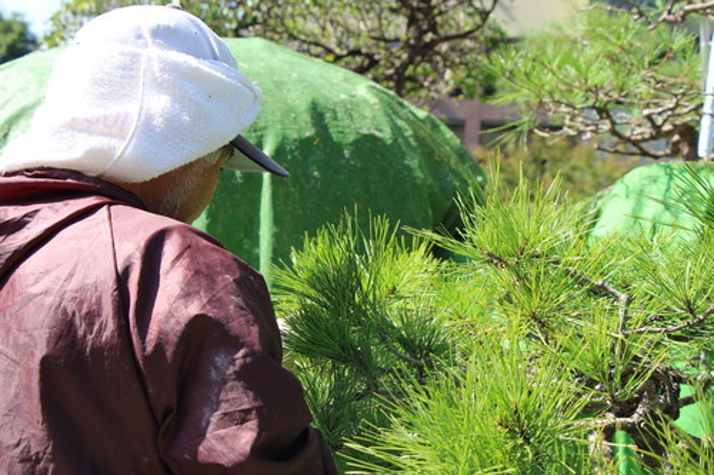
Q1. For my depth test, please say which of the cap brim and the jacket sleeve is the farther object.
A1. The cap brim.

